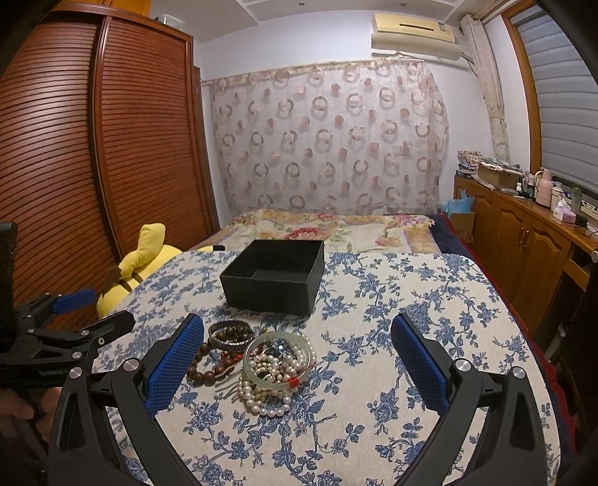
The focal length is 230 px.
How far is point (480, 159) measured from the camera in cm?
127.6

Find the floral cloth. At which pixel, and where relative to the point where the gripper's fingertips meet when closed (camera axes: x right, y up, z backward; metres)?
(411, 298), offset (0.166, -0.032, -0.177)

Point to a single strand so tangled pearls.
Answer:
(268, 396)

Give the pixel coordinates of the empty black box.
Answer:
(274, 276)

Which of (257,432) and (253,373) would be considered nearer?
(257,432)

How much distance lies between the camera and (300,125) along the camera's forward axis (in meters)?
1.917

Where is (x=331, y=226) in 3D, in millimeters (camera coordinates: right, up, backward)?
(201, 155, -1375)

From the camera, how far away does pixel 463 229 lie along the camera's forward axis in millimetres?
1495

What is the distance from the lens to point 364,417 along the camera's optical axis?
16.5 cm

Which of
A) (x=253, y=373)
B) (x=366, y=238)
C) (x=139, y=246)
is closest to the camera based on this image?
(x=253, y=373)

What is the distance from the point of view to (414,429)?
140 millimetres

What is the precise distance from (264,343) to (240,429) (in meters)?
0.100

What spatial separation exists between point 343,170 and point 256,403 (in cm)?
210.9

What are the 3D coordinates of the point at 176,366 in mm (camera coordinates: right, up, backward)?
(-52, -49, -81)

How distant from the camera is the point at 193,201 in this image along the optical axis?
1276 millimetres

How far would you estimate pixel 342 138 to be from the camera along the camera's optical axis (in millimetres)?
1905

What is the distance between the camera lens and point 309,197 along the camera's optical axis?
2207 millimetres

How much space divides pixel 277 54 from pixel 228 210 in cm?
177.4

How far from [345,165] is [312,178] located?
1.129 feet

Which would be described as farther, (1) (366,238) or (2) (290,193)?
(2) (290,193)
